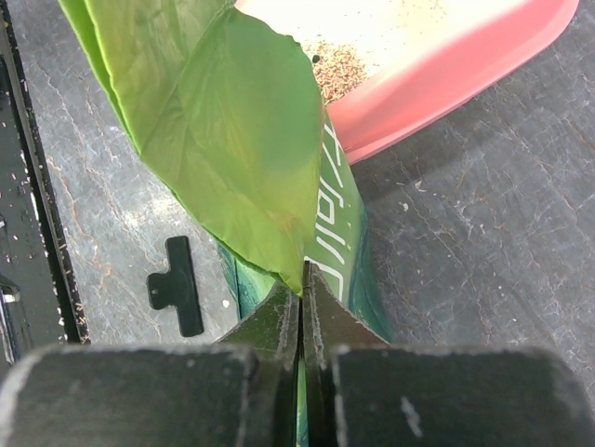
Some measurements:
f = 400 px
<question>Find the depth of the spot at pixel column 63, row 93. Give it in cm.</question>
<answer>45.2</answer>
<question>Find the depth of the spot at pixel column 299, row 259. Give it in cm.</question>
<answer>12.7</answer>
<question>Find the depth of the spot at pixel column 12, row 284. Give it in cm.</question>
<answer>43.5</answer>
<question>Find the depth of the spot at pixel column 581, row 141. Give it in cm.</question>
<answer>38.1</answer>
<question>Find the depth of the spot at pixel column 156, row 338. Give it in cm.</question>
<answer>41.3</answer>
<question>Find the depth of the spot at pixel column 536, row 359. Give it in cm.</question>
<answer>3.3</answer>
